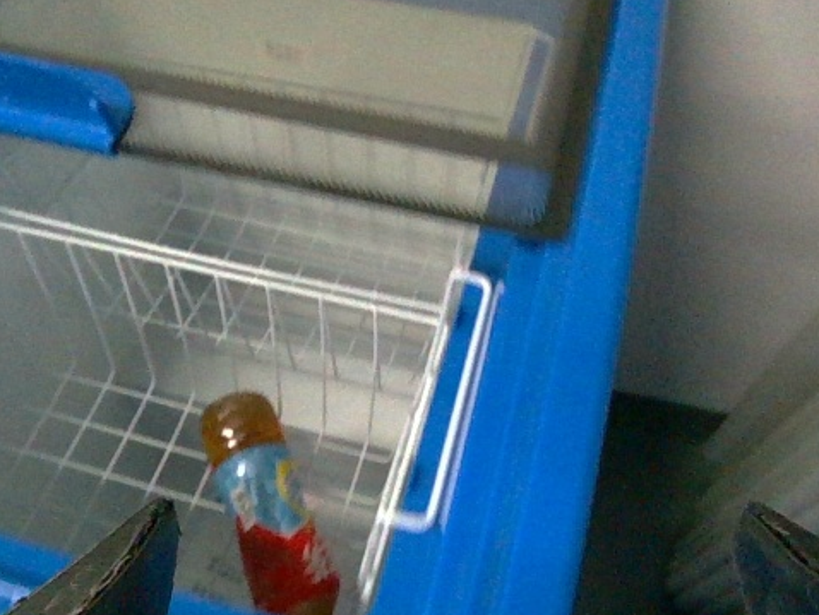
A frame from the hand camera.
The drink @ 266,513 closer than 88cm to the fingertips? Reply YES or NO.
YES

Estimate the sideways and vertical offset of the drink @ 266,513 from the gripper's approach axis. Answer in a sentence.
The alignment correction needed for the drink @ 266,513 in the gripper's frame is 9.7cm to the left and 24.6cm down.

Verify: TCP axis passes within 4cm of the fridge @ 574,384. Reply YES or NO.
NO

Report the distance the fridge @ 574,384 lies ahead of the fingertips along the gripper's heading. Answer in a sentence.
Looking down the gripper's axis, the fingertips are behind the fridge @ 574,384 by 15.2cm.

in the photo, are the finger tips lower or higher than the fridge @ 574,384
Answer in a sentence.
The finger tips are lower in the photo.

